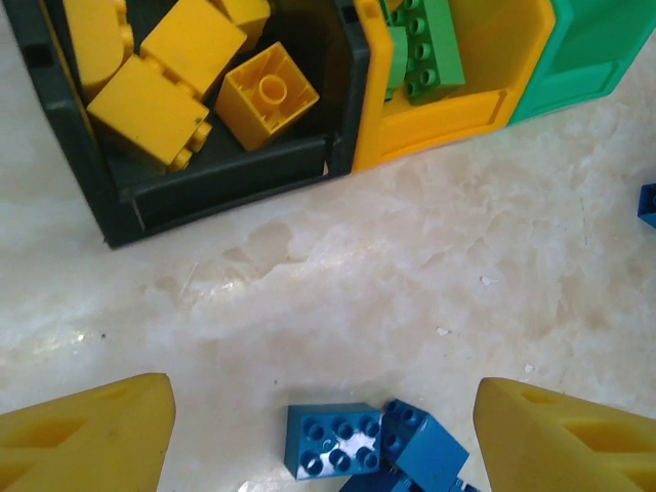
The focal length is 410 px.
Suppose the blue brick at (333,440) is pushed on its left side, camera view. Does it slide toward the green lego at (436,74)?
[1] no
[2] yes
2
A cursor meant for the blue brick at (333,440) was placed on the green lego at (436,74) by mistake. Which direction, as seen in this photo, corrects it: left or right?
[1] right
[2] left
2
